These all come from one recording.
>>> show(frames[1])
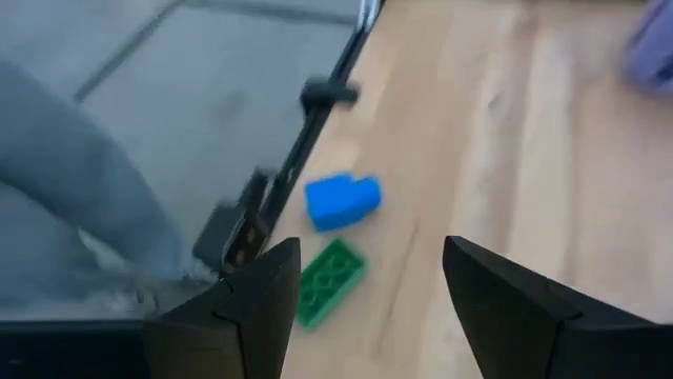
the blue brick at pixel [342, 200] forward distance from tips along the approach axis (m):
0.146
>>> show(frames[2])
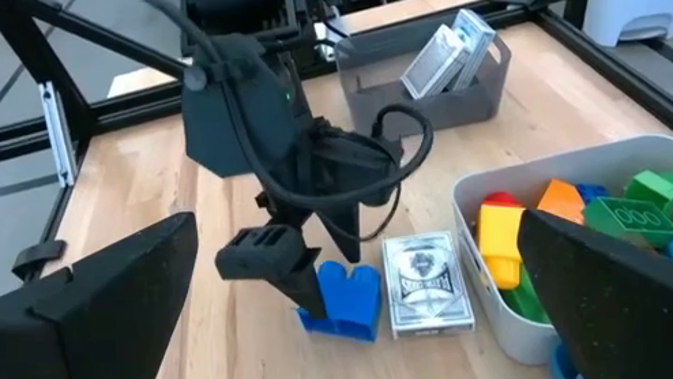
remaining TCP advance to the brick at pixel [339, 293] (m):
0.214
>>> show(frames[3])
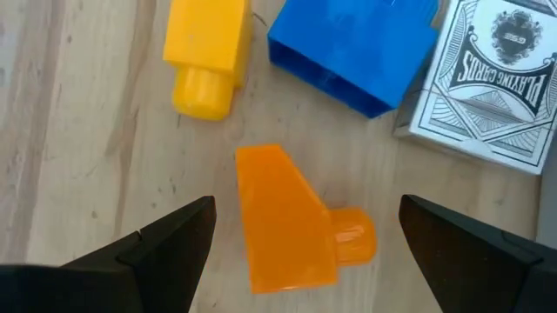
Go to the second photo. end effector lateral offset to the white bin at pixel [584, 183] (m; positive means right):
+0.229
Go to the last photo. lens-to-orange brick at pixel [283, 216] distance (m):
0.109
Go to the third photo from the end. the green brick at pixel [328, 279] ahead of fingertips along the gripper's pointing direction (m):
0.107
